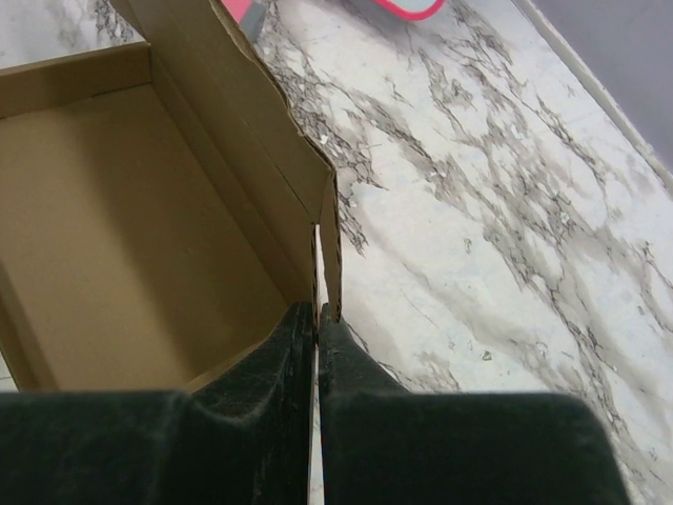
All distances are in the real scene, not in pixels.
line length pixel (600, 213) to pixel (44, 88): 42 cm
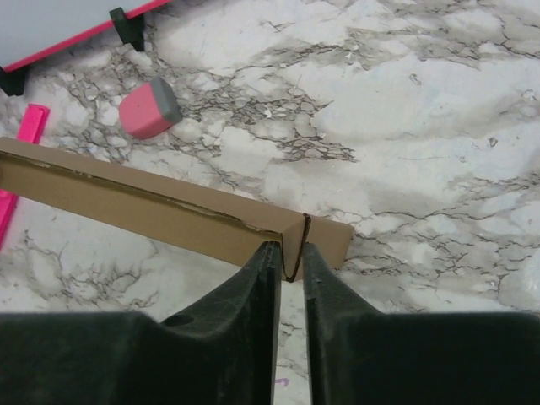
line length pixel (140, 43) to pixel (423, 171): 31 cm
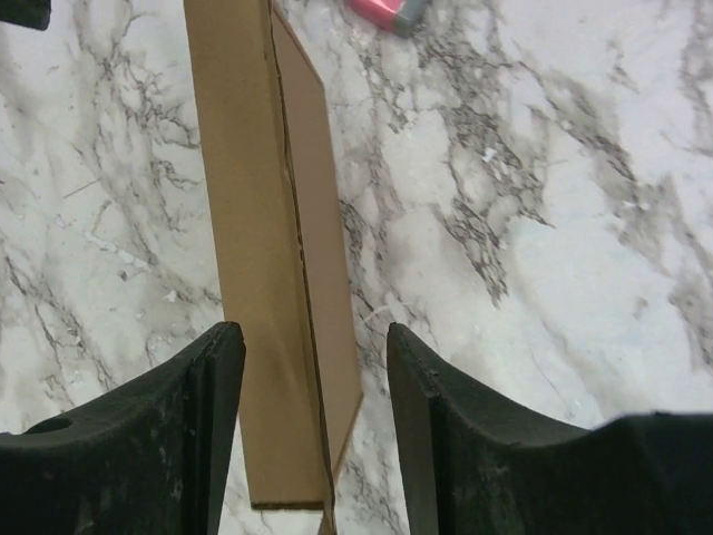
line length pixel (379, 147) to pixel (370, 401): 16 cm
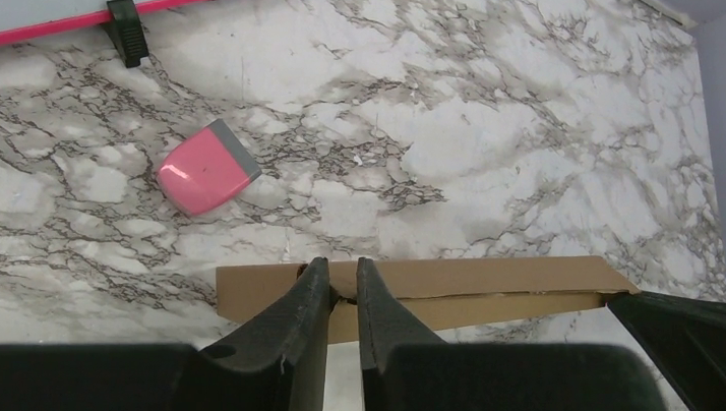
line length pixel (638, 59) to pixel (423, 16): 38 cm
